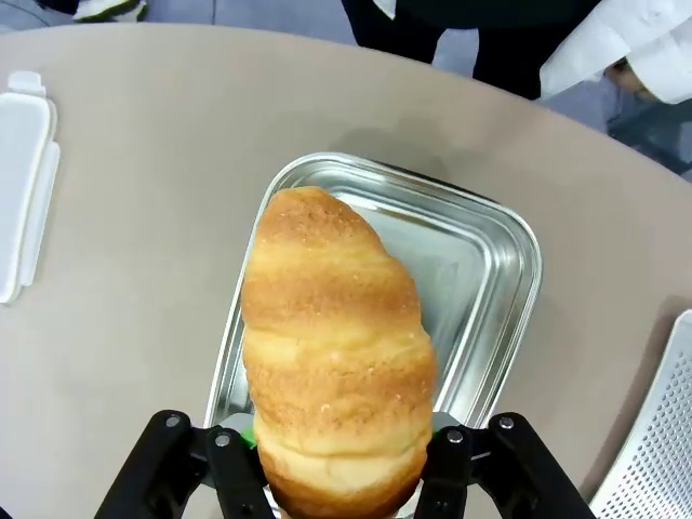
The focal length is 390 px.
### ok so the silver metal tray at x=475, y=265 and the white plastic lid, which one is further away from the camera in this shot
white plastic lid

